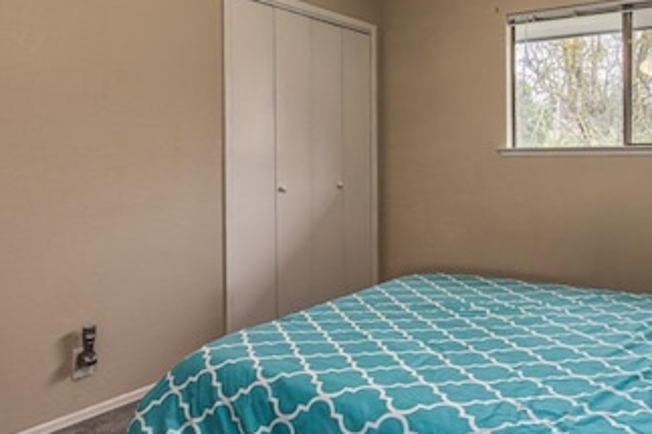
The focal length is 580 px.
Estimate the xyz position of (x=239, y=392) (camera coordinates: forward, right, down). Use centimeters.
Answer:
(190, -25, 53)

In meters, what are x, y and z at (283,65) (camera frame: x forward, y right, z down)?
(3.60, -0.24, -0.93)

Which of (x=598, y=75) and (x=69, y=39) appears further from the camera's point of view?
(x=598, y=75)

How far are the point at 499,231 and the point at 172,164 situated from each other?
2.04 metres

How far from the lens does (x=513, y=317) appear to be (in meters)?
2.31

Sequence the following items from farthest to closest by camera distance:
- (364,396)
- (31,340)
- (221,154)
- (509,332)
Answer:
(221,154)
(31,340)
(509,332)
(364,396)

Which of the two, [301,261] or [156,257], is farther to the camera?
[301,261]

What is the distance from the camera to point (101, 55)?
2.83 meters

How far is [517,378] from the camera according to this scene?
168 cm

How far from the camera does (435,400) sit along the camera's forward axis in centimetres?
159

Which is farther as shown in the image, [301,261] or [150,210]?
[301,261]

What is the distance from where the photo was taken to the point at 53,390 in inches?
110

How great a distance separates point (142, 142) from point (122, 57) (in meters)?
0.40

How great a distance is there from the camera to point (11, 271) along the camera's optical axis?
2623 mm

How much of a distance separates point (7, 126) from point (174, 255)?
95cm

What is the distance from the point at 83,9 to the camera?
9.07 ft

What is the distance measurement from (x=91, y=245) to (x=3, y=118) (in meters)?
0.64

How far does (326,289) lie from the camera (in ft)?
13.1

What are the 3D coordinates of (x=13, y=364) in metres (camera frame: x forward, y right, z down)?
(2.66, -1.22, 0.58)

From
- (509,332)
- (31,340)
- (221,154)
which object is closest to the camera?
(509,332)

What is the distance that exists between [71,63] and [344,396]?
1.95 metres

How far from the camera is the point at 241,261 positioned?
3463 mm

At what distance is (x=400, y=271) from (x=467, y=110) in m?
1.29
